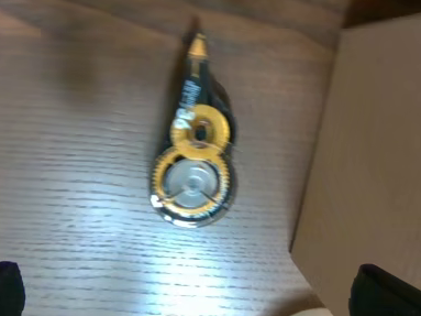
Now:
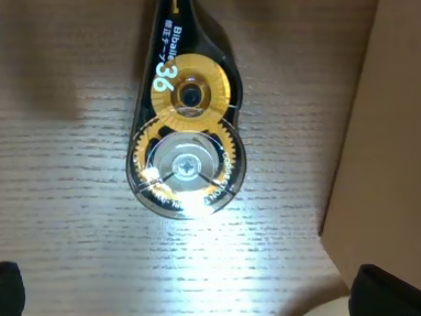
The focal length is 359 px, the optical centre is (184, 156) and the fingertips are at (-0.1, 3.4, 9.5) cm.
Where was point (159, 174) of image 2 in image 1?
[172, 190]
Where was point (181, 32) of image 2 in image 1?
[199, 90]
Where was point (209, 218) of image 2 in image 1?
[204, 232]
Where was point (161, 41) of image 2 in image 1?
[182, 93]
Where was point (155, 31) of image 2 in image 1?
[178, 86]
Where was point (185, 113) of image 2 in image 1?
[195, 146]
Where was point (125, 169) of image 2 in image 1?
[146, 186]
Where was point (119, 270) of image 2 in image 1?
[126, 273]
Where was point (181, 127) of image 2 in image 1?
[191, 155]
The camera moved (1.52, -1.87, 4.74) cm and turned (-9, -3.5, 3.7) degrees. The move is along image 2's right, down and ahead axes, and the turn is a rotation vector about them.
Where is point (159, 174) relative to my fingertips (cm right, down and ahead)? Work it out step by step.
Match in image 1: (172, 190)
Lens distortion: small
Without the rotation = (172, 190) rotated by (9, 3.5, -3.7) degrees = (194, 133)
Shift in y = 133 - 174 = -41 px
Pixels from centre = 133 - 156 = -23 px
Depth = (focal length · move down - pixels from centre · move ahead) / shift = (359 · (-1.87) - (-23) · 4.74) / (-41) = (-671.33 - (-109.02)) / (-41) = -562.31 / (-41) = 13.7 cm
Right of the camera = (x - centre x) · depth / focal length = (159 - 184) · 13.7 / 359 = -1.0 cm
Down from the camera = (y - centre y) · depth / focal length = (174 - 156) · 13.7 / 359 = 0.7 cm
Offset = (right, down, depth) - fingertips = (-1.0, 0.7, 13.7) - (-0.1, 3.4, 9.5) = (-0.9, -2.7, 4.2) cm
Would the fingertips close on that exact spot? no
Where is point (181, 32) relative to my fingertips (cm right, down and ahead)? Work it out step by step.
Match in image 1: (199, 90)
Lens distortion: small
Without the rotation = (199, 90) rotated by (9, 3.5, -3.7) degrees = (216, 27)
Shift in x = 216 - 181 = 35 px
Pixels from centre = 216 - 184 = 32 px
Depth = (focal length · move right - pixels from centre · move ahead) / shift = (359 · 1.52 - 32 · 4.74) / 35 = (545.68 - 151.68) / 35 = 394 / 35 = 11.3 cm
Right of the camera = (x - centre x) · depth / focal length = (181 - 184) · 11.3 / 359 = -0.1 cm
Down from the camera = (y - centre y) · depth / focal length = (32 - 156) · 11.3 / 359 = -3.9 cm
Offset = (right, down, depth) - fingertips = (-0.1, -3.9, 11.3) - (-0.1, 3.4, 9.5) = (0.0, -7.3, 1.8) cm
Would the fingertips close on that exact spot? no
